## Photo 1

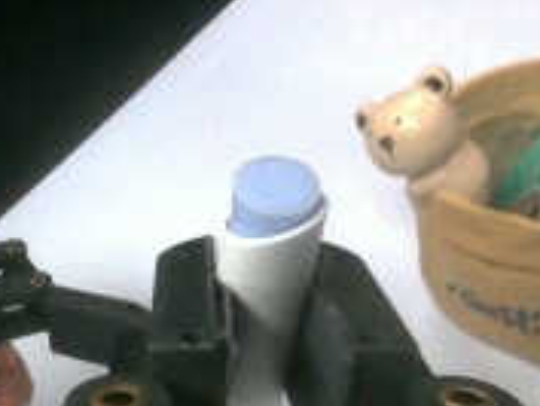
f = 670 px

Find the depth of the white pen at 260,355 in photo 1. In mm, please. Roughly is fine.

96 mm

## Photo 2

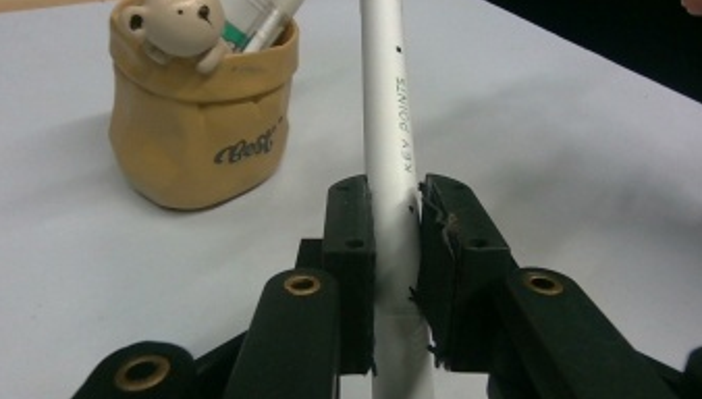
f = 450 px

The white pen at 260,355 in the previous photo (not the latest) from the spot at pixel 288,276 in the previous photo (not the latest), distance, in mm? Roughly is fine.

14 mm

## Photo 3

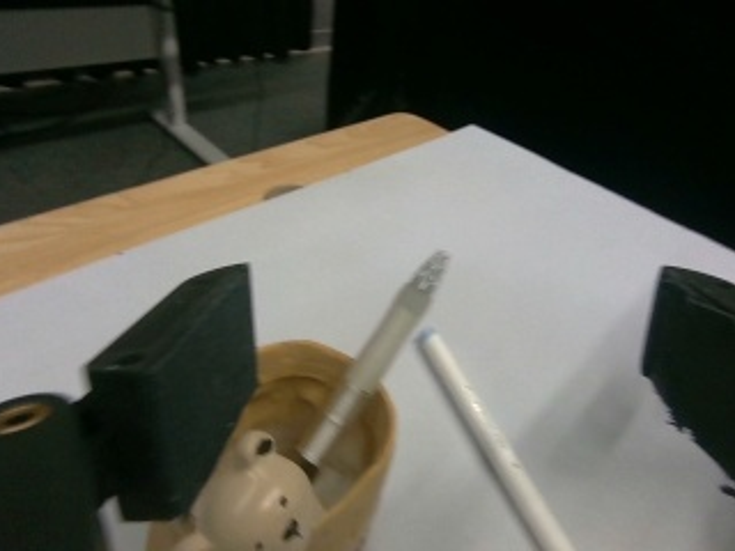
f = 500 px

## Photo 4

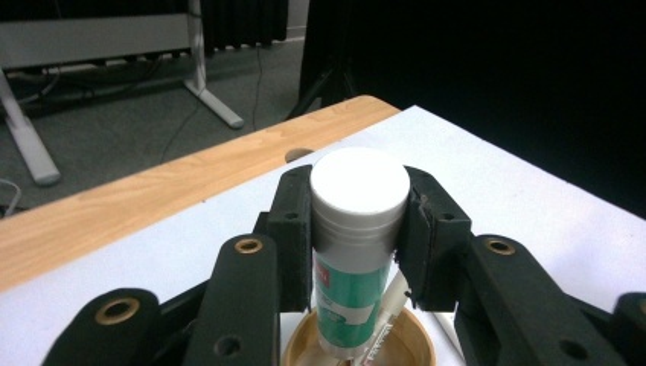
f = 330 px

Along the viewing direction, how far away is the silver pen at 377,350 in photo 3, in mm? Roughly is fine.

165 mm

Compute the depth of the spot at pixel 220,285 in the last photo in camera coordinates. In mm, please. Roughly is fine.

59 mm

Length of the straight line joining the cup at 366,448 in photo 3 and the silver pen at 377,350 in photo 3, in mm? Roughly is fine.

46 mm

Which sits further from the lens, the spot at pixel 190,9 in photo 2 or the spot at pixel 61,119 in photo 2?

the spot at pixel 61,119 in photo 2

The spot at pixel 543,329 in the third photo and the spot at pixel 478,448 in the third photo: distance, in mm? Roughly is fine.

107 mm

